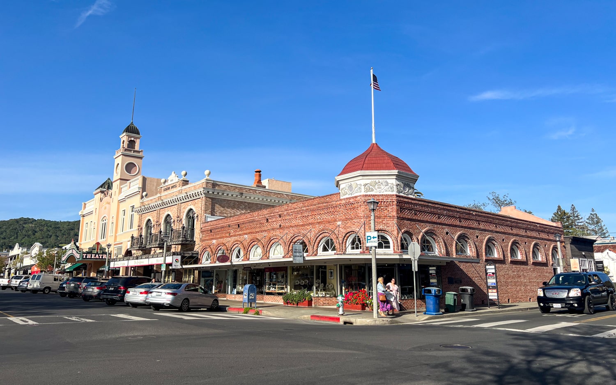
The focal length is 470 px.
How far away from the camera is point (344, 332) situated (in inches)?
508

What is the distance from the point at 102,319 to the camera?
15523 mm

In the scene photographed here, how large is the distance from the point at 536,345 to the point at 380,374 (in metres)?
4.65

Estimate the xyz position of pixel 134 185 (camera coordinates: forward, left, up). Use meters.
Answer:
(47.06, 17.60, 0.69)

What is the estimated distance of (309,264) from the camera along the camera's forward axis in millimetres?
24562

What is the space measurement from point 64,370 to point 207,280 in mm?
27790

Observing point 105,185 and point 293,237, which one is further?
point 105,185

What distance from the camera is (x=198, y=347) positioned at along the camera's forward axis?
9.47m

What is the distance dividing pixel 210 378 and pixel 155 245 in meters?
34.4

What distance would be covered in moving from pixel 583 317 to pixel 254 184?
1170 inches

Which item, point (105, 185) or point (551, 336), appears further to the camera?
point (105, 185)

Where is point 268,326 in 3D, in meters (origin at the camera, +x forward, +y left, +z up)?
(14.70, 1.25, -4.23)

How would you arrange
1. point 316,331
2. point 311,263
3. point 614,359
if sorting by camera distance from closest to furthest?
point 614,359 → point 316,331 → point 311,263

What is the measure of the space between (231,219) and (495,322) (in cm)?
2150

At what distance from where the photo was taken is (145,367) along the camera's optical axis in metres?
7.42

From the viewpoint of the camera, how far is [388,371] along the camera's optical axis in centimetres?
721

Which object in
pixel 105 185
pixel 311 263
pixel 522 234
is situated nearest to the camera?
pixel 311 263

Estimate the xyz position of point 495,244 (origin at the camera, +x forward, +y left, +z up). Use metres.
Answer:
(28.64, -11.52, -3.20)

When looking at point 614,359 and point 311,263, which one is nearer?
point 614,359

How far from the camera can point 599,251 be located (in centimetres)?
5306

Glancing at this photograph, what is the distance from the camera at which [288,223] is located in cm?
2791

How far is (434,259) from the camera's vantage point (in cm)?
2197

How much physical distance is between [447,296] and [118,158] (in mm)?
42619
